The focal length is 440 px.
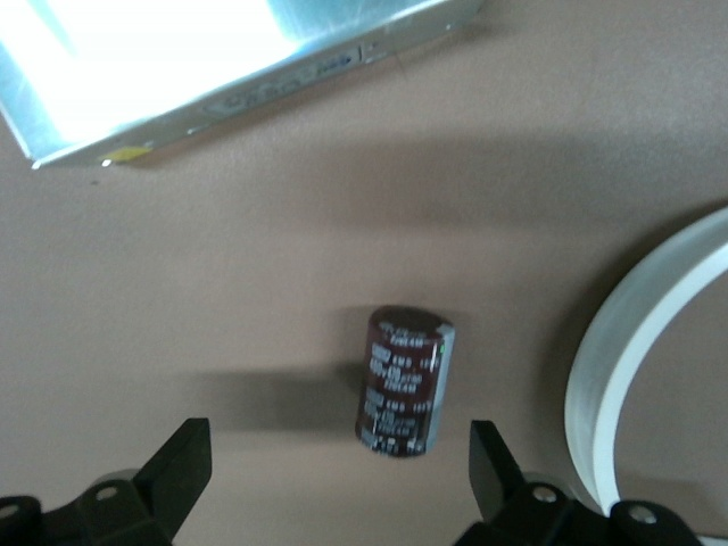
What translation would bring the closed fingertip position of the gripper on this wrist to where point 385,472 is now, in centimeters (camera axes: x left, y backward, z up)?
(-1.8, -2.4, -2.1)

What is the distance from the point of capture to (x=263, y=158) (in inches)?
6.01

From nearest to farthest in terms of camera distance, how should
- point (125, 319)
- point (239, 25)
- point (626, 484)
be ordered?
point (239, 25), point (125, 319), point (626, 484)

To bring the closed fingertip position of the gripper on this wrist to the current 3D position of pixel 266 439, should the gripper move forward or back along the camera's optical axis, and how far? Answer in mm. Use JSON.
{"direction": "forward", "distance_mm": 19}

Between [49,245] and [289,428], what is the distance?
115 millimetres

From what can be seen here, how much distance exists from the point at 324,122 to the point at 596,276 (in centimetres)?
11.4

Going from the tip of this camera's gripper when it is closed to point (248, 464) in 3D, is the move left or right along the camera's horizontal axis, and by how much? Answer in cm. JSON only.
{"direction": "left", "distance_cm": 4.0}

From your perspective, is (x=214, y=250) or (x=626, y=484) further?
(x=626, y=484)

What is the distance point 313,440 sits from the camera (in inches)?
7.25

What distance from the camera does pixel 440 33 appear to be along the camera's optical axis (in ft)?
0.453

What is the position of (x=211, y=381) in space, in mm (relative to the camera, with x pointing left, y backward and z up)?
(63, -176, -42)

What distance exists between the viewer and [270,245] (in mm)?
161

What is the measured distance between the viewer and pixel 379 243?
161 mm

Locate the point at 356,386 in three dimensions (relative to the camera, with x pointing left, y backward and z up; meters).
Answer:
(0.004, -0.178, -0.044)

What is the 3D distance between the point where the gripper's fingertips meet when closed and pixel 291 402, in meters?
0.028

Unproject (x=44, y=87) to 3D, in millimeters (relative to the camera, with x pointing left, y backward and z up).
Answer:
(82, -111, 48)

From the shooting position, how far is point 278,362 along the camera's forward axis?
174 millimetres

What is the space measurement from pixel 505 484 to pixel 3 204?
190 mm

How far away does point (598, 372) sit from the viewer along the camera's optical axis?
0.155 m

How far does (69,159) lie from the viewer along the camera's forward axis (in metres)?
0.121

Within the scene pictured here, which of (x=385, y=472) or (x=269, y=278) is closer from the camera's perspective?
(x=269, y=278)

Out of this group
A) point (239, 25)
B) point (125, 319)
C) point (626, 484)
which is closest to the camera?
point (239, 25)

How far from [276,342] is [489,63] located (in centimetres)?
12.5

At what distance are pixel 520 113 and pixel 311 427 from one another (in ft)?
0.471

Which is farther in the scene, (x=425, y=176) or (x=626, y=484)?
(x=626, y=484)

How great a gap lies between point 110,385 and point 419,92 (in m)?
0.163

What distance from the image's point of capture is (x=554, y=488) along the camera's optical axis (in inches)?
4.13
